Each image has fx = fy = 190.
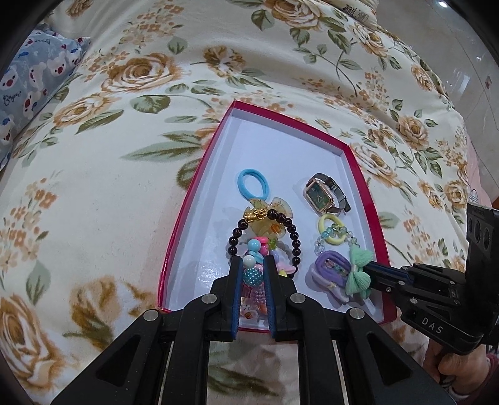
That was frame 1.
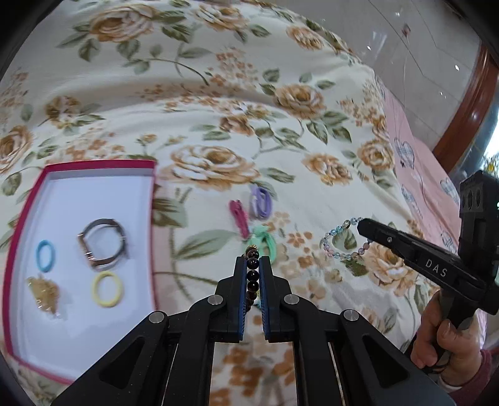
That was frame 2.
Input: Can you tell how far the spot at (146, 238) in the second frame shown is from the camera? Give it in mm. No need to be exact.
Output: 202 mm
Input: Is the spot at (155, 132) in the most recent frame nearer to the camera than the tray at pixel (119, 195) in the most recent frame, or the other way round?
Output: the tray at pixel (119, 195) in the most recent frame
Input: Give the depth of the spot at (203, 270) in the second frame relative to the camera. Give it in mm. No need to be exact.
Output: 202 mm
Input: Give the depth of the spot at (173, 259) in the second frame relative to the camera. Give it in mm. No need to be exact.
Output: 198 mm
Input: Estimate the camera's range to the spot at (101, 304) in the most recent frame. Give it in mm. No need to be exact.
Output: 133 mm
